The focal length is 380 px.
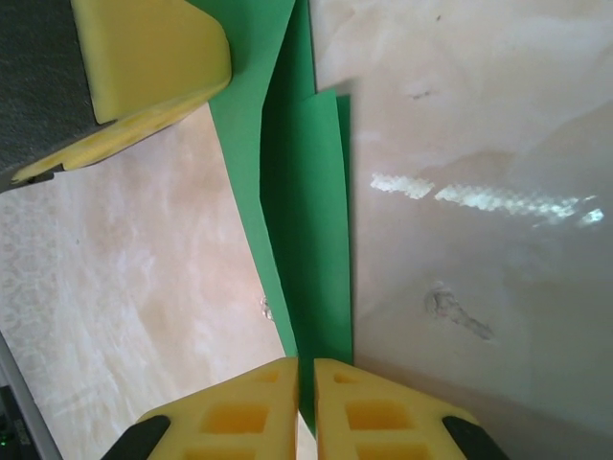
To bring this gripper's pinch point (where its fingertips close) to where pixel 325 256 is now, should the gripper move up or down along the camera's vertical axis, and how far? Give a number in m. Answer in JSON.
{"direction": "up", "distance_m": 0.030}

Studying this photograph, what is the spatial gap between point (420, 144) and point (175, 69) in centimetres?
5.9

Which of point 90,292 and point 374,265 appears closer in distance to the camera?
point 374,265

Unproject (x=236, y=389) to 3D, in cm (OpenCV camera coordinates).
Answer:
(-1.4, 3.0, 7.3)

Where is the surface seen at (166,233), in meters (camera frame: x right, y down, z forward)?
(-0.057, 0.000, 0.152)

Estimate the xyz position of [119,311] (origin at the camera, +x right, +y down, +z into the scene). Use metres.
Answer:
(-0.095, 0.039, 0.189)

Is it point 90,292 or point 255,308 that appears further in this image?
point 90,292

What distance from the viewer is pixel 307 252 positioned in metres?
0.096

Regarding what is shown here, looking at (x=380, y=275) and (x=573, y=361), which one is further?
(x=380, y=275)

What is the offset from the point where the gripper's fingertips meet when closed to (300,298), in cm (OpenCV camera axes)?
(-0.2, -1.8, 0.6)

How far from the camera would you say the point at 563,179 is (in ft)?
0.198

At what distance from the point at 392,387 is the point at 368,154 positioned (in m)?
0.050

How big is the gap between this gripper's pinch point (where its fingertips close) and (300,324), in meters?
0.013

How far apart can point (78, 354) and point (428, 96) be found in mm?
263

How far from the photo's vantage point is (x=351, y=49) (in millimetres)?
87

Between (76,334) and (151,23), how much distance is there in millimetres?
227

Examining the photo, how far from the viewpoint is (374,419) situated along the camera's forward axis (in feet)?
0.234

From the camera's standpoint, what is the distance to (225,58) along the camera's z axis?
100 mm

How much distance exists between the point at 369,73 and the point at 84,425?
27.4 cm

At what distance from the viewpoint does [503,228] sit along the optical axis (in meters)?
0.067

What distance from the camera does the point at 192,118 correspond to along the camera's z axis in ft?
0.441

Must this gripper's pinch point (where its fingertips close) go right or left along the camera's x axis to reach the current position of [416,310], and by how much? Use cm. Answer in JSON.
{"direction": "right", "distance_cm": 2.2}

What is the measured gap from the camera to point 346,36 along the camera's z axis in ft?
0.287

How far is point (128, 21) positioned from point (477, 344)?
0.095 metres

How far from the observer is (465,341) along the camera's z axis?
72 millimetres

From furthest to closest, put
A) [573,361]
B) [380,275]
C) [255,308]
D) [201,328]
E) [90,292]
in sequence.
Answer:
[90,292] > [201,328] > [255,308] > [380,275] > [573,361]

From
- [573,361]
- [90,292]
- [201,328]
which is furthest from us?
[90,292]
